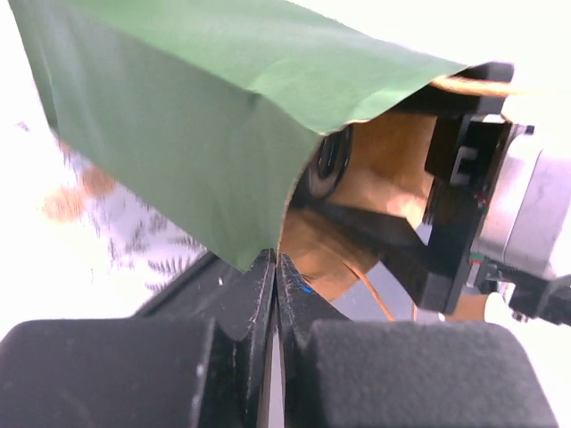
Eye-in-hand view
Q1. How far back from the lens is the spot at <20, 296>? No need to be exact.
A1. 27 cm

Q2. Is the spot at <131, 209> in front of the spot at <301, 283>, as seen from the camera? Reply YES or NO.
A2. NO

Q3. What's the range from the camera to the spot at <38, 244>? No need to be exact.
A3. 28 cm

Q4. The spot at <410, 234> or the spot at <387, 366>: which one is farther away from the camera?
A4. the spot at <410, 234>

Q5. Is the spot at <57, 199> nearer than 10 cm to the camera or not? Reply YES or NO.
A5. NO

